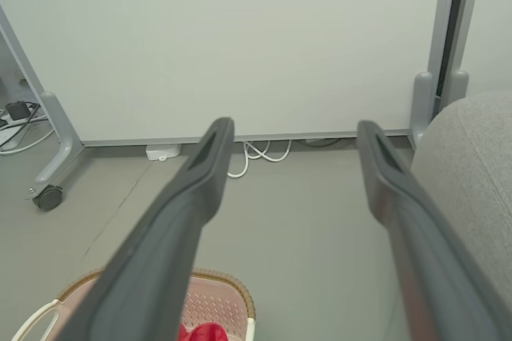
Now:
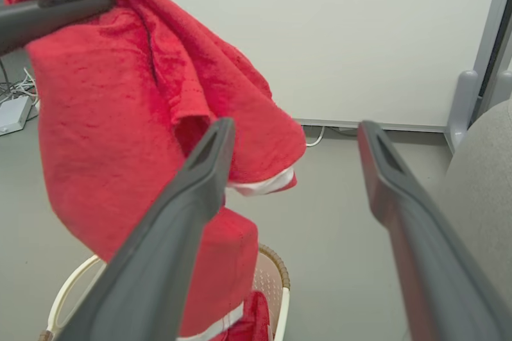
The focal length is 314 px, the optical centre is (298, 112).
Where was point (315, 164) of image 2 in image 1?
[280, 181]
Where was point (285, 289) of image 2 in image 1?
[250, 319]
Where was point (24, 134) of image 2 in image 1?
out of view
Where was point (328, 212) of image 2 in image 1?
[299, 228]
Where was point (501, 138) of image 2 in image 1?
[452, 139]
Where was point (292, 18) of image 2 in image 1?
[244, 34]
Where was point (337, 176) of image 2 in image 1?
[306, 189]
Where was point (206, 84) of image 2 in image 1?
moved
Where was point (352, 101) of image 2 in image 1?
[314, 112]
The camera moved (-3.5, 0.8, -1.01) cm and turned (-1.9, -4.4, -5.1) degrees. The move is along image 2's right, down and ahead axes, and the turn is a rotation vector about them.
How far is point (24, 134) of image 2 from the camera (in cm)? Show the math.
Match in image 1: out of view, so can't triangulate
Estimated depth ~ 100.2 cm
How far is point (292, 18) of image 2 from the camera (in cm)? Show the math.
Match in image 1: (244, 34)
Lens distortion: small
With the camera's turn undone = (244, 34) rotated by (1.9, 4.4, 5.1) degrees = (276, 20)
Parallax in x = 276 - 292 = -16 px
Pixels from centre = 276 - 298 = -22 px
Depth = (focal length * move right - pixels from centre * move ahead) / parallax = (314 * (-3.5) - (-22) * (-1.01)) / (-16) = (-1099 - 22.22) / (-16) = -1121.22 / (-16) = 70.1 cm
